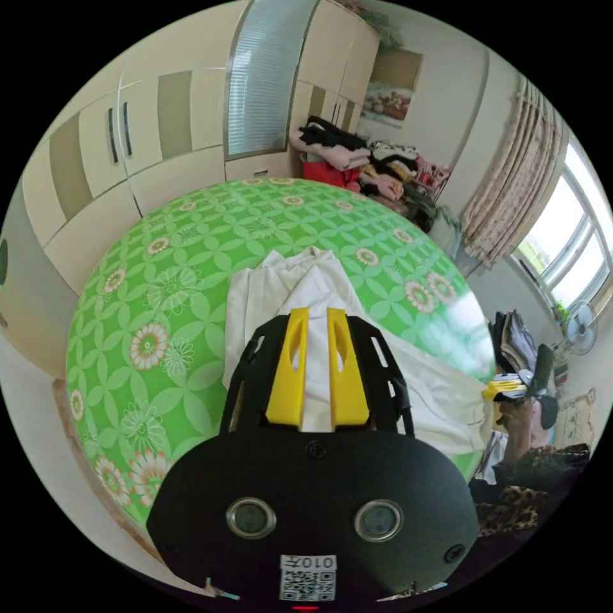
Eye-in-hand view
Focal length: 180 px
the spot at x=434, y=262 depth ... 51 cm
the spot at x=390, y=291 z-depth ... 39 cm
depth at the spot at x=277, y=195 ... 58 cm
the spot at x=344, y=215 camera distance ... 56 cm
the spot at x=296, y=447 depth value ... 5 cm
